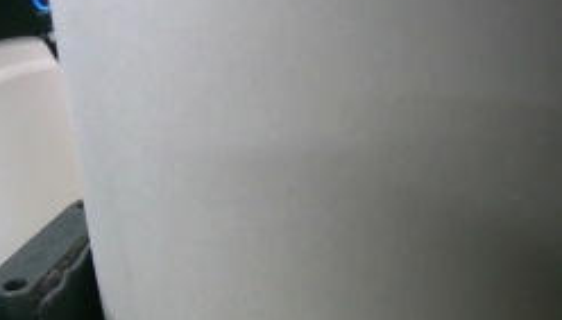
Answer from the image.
> how far is the cup wall seen at [334, 182] from the spot at [556, 191] in real life
Use cm. No need to be exact.
3
> Could you tell me how far apart the spot at [21, 14] and the spot at [168, 48] really are, in cm? No need to be exact.
161
> Depth estimate for the cup wall seen at [334, 182], please. Use cm. No need to be exact.
5
